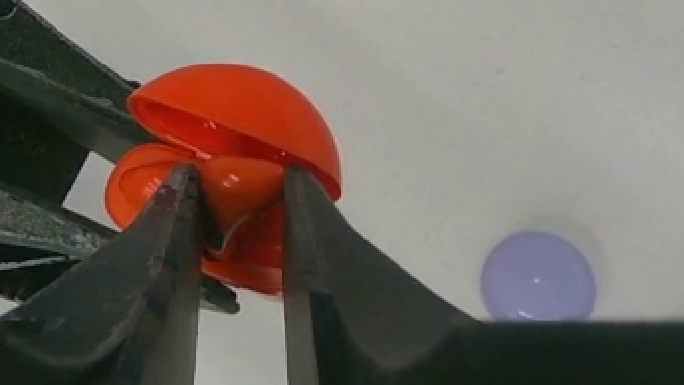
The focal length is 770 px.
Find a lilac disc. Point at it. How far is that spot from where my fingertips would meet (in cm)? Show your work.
Where the fingertips would meet: pixel (243, 184), depth ≈ 14.9 cm
Lilac disc: pixel (536, 276), depth ≈ 34.6 cm
Ahead = object depth − fingertip depth = 34.6 − 14.9 = 19.7 cm
Right of the fingertips ≈ 13.0 cm
Down from the fingertips ≈ 6.5 cm
Straight-line distance = √(ahead² + right² + down²) = √(19.7² + 13.0² + 6.5²) = 24.5 cm
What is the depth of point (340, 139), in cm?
42.4
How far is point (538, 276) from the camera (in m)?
0.345
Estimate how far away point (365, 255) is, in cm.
9.9
